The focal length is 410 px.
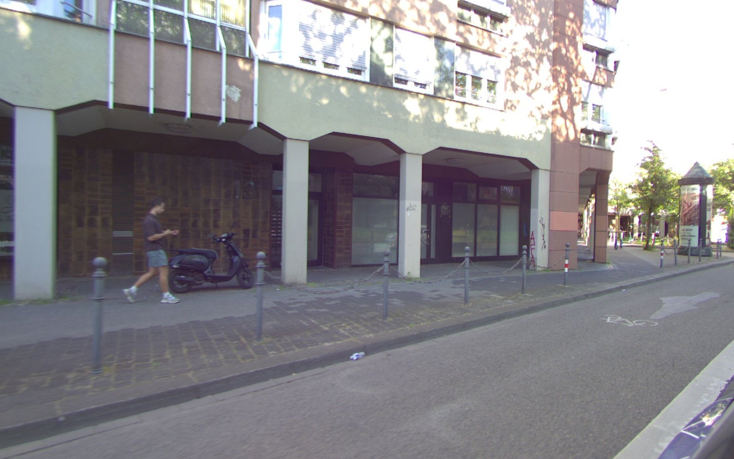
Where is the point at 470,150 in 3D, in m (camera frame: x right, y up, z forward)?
(3.01, 2.18, 11.92)

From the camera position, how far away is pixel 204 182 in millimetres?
10383

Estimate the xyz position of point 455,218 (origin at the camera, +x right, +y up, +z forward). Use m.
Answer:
(3.18, 0.39, 14.83)

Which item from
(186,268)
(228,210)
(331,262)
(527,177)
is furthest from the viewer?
(527,177)

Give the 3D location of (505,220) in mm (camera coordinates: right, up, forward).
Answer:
(5435, 331, 16186)

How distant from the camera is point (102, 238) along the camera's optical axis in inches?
369

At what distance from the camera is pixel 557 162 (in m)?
13.1

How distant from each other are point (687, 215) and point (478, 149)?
20020 mm

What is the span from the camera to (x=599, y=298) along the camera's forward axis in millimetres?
9060

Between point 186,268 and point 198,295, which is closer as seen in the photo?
point 198,295

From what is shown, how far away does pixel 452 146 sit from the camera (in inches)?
442

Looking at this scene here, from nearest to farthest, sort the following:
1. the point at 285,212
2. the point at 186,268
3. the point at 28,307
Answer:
the point at 28,307, the point at 186,268, the point at 285,212

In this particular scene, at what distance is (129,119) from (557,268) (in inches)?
497

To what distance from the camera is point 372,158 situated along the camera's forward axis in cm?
1208

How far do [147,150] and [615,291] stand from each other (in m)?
11.8

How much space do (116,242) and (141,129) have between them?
2612 millimetres

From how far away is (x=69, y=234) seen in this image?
9.07 m

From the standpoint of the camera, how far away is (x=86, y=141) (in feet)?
30.0

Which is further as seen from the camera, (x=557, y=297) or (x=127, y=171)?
(x=127, y=171)

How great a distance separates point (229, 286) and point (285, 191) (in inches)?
89.8

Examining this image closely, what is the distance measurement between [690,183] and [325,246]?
23101 millimetres

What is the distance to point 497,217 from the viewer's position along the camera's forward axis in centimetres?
1585
